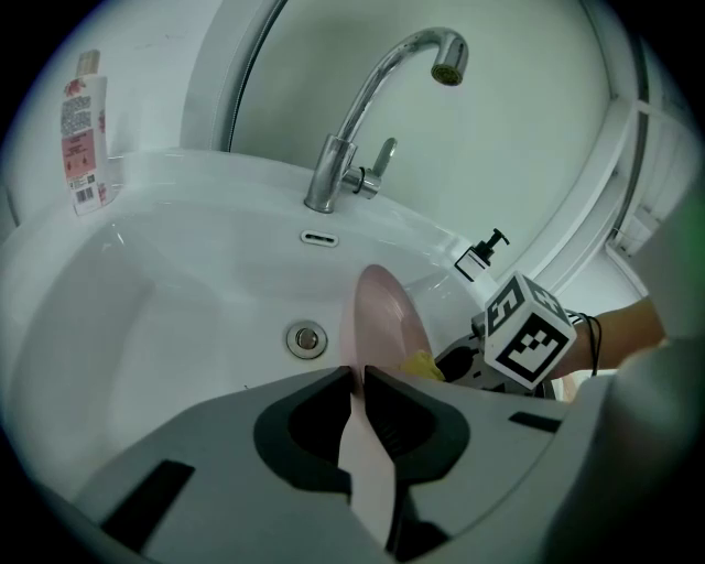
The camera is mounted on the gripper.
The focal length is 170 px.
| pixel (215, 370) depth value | 160 mm |
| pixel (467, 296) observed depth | 317 mm |
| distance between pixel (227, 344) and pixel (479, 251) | 524 mm |
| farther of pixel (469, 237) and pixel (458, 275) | Pixel (469, 237) |
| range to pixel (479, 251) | 344 mm |
